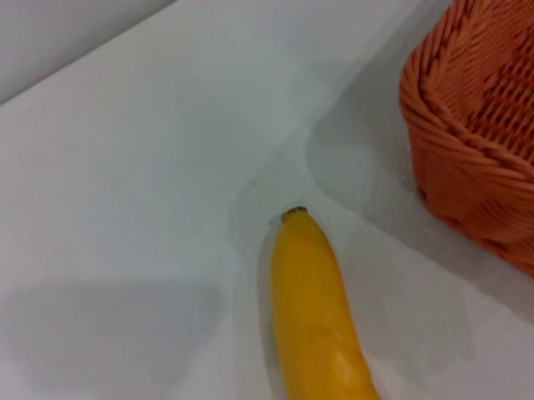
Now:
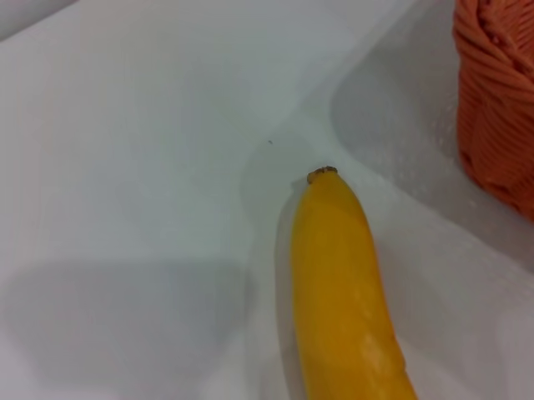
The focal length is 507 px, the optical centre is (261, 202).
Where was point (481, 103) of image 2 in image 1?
[428, 154]
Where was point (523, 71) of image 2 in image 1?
[456, 134]
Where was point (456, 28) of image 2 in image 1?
[401, 98]
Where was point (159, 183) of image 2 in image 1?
[157, 223]
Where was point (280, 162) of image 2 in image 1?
[263, 201]
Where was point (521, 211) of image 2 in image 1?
[471, 239]
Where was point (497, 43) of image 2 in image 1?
[434, 111]
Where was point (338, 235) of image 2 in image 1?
[313, 268]
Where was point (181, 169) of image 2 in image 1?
[175, 209]
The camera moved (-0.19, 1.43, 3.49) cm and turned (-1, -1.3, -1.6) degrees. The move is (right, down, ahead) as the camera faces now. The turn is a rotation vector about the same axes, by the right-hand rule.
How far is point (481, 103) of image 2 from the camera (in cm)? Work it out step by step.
Match in image 1: (428, 154)
Lens distortion: small
Without the rotation = (428, 154) rotated by (1, 1.3, 1.6) degrees = (443, 150)
Shift in y = 150 - 103 = 47 px
Pixels from centre = 150 - 202 = -52 px
Depth = (focal length × move down - pixels from centre × move ahead) / shift = (507 × 1.43 - (-52) × 3.49) / 47 = (725.01 - (-181.48)) / 47 = 906.49 / 47 = 19.3 cm
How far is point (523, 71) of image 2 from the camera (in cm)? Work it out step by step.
Match in image 1: (456, 134)
Lens distortion: small
Without the rotation = (456, 134) rotated by (1, 1.3, 1.6) degrees = (472, 130)
Shift in y = 130 - 71 = 59 px
Pixels from centre = 130 - 202 = -72 px
Depth = (focal length × move down - pixels from centre × move ahead) / shift = (507 × 1.43 - (-72) × 3.49) / 59 = (725.01 - (-251.28)) / 59 = 976.29 / 59 = 16.5 cm
